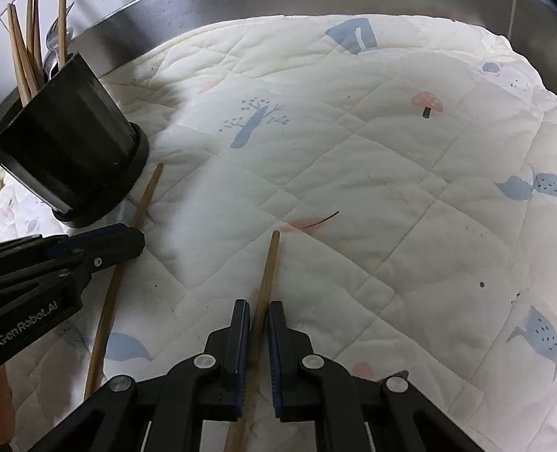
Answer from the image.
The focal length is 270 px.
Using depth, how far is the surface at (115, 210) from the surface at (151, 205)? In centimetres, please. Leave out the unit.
3.8

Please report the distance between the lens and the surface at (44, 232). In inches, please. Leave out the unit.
7.6

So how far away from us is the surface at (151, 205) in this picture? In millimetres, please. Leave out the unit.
177

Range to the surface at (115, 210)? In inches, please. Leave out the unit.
7.2

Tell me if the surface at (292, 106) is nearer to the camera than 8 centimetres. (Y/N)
N

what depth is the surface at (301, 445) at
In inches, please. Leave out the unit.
3.6

